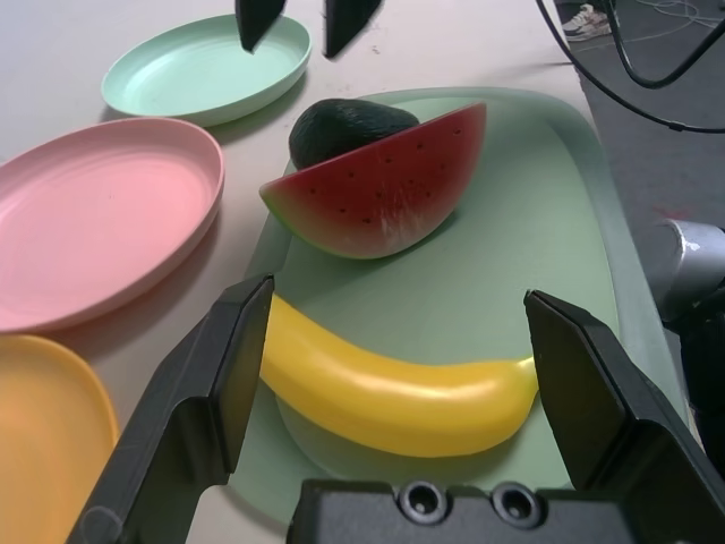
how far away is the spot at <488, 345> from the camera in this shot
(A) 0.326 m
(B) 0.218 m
B
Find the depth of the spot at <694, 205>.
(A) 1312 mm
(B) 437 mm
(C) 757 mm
A
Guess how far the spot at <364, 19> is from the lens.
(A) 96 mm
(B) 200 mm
B
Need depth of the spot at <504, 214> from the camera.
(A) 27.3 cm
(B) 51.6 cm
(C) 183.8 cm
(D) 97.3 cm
A
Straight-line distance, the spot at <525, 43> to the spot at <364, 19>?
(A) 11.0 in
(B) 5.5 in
A
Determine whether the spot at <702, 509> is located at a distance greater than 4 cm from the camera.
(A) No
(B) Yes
B
